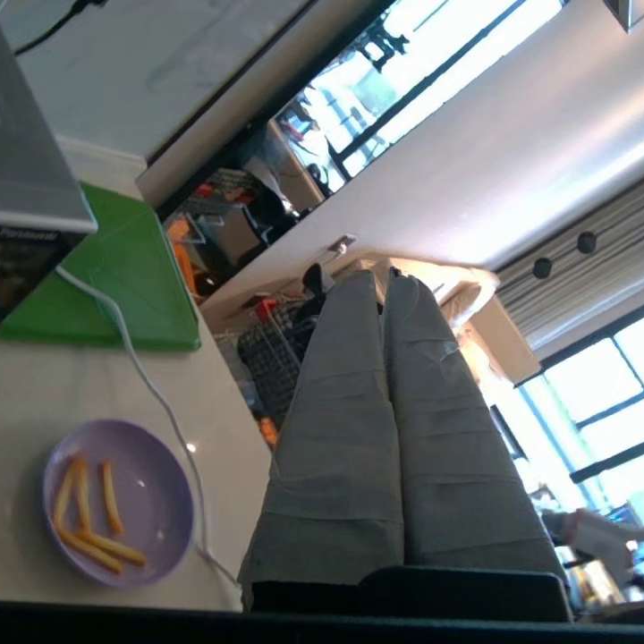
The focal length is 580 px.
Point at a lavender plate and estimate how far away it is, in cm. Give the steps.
Location: (153, 493)
Edge pixels: (118, 420), (118, 586)
Apparent size = 586 − 420 = 166 px
Real size ≈ 18.7 cm
Depth = focal length × real size ÷ apparent size = 580 × 18.7 ÷ 166 = 65.3 cm
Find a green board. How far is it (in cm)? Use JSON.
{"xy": [122, 260], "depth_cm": 89.7}
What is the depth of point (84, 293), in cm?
80.3
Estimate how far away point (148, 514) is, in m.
0.697
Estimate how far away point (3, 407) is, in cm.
64.4
